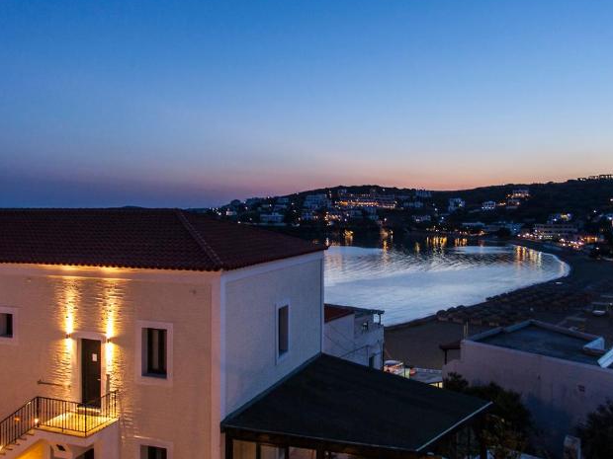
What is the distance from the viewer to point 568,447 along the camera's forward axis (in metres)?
14.5

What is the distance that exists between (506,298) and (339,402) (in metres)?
57.9

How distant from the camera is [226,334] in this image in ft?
32.4

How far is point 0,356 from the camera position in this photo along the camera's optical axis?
11712 mm

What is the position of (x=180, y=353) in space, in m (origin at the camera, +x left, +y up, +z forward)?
(2.29, -2.30, 9.93)

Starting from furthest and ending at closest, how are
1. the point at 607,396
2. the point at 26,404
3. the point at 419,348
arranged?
the point at 419,348
the point at 607,396
the point at 26,404

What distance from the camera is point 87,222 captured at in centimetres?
1267

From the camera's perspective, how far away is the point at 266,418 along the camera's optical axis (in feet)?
32.5

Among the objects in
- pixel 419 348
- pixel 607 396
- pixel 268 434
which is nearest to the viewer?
pixel 268 434

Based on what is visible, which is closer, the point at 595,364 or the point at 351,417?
the point at 351,417

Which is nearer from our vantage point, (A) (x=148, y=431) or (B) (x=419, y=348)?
(A) (x=148, y=431)

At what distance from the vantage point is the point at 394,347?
40135mm

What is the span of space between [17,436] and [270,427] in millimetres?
5635

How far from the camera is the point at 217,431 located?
9.59 metres

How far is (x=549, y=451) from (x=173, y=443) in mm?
14398

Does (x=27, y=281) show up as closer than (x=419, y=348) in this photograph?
Yes

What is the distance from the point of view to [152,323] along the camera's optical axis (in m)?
10.1

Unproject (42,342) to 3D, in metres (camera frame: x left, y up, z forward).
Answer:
(5.34, -2.31, 11.21)

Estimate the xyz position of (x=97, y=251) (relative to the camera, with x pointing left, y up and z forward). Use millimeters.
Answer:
(4126, -454, 10968)

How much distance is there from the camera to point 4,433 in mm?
11493

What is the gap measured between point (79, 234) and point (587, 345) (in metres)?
18.9

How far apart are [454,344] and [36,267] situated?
24150 mm

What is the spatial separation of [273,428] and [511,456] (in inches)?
195
